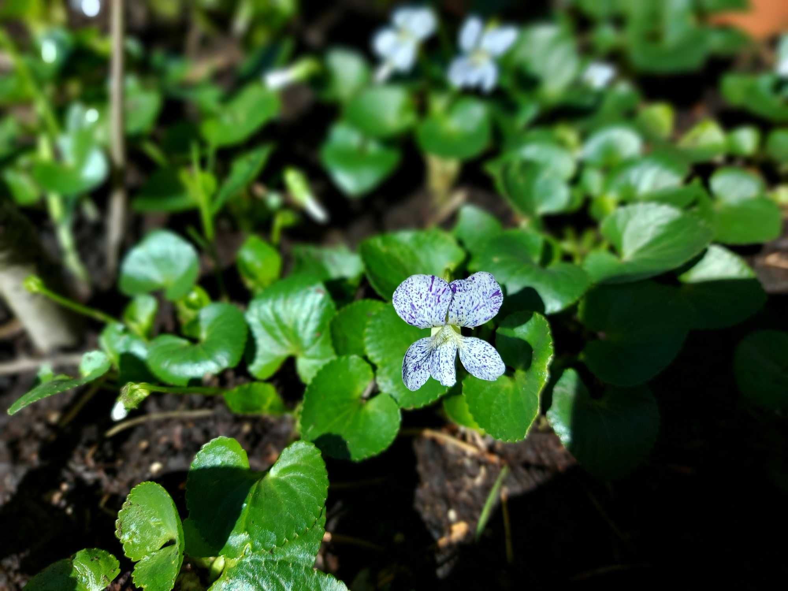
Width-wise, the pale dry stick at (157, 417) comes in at 0.002 metres.
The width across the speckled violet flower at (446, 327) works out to 0.022 metres.
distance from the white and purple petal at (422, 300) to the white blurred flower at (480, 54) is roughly 0.149 metres
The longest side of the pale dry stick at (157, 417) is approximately 0.030 metres.
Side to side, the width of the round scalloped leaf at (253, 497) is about 0.031 metres.
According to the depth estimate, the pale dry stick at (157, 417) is 0.224 metres from the camera.
